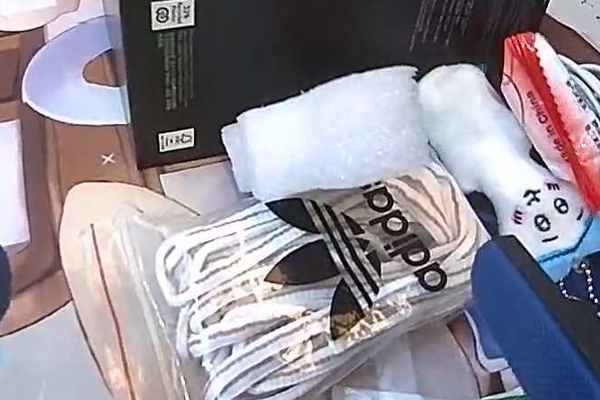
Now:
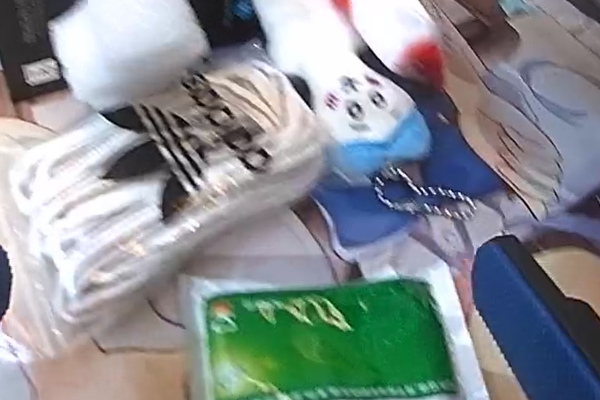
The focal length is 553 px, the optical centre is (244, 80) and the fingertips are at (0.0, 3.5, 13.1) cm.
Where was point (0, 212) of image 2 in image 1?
[144, 301]
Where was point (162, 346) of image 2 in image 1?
out of view
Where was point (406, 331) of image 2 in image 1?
out of view
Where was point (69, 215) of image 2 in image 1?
[227, 317]
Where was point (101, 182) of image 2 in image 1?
[265, 285]
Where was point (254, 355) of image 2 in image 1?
out of view
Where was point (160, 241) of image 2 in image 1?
[324, 355]
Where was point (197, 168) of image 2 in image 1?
[370, 281]
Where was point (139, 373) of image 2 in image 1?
out of view
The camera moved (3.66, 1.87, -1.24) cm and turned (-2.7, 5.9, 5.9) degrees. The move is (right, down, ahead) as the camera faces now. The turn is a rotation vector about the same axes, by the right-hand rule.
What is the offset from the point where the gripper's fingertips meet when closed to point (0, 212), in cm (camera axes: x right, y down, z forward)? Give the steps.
Match in image 1: (144, 301)
Lens distortion: too large to triangulate
Estimated depth ≈ 15.1 cm
Right of the camera ≈ -7.3 cm
Down from the camera ≈ 4.0 cm
From the fingertips = (right, down, depth) − fingertips = (-7.3, 4.0, 15.1) − (0.0, 3.5, 13.1) = (-7.3, 0.5, 2.0) cm
Is that point where the fingertips would close? no
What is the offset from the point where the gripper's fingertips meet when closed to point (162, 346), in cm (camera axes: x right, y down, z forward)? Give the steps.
Match in image 1: out of view, so can't triangulate
Estimated depth ≈ 13.9 cm
Right of the camera ≈ -2.3 cm
Down from the camera ≈ 7.3 cm
From the fingertips = (right, down, depth) − fingertips = (-2.3, 7.3, 13.9) − (0.0, 3.5, 13.1) = (-2.3, 3.8, 0.8) cm
Is that point where the fingertips would close? no
